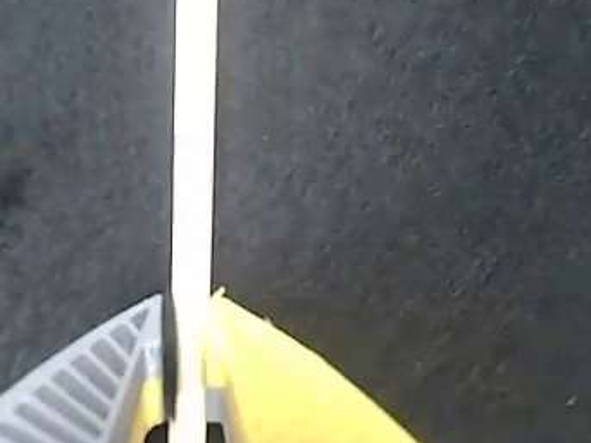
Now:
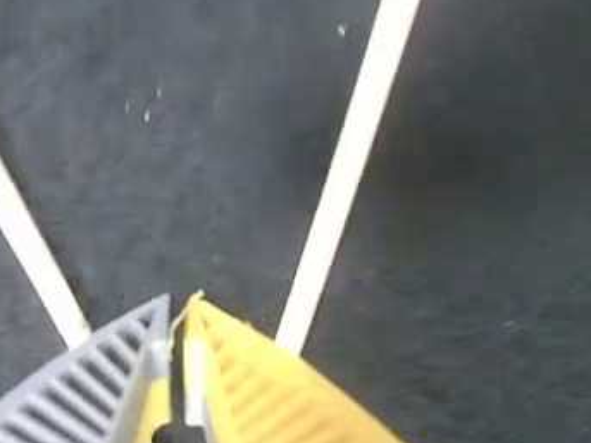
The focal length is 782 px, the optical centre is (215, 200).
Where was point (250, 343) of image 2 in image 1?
moved
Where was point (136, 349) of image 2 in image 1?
moved
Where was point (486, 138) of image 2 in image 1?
out of view
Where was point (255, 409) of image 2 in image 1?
moved
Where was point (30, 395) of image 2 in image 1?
on the gripper
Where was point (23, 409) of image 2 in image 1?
on the gripper
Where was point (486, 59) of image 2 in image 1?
out of view
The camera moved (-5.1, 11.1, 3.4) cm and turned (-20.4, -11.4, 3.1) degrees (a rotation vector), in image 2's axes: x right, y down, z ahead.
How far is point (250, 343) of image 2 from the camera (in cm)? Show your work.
Match in image 1: it moved, so can't triangulate
Depth ≈ 12.5 cm
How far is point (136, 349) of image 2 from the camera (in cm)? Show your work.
Match in image 1: it moved, so can't triangulate
Depth ≈ 11.9 cm
